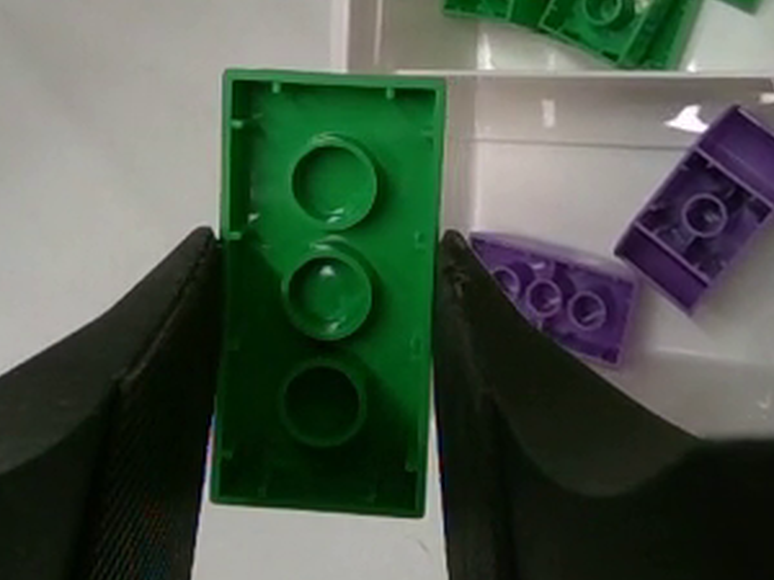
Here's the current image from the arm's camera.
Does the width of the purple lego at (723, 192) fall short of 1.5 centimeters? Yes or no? No.
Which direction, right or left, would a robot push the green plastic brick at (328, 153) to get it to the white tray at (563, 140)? Right.
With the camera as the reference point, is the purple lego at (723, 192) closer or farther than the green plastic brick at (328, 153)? Farther.
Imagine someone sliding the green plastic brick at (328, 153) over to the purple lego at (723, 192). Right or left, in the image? Right.
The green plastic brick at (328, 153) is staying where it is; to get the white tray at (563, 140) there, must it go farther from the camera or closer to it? Closer.
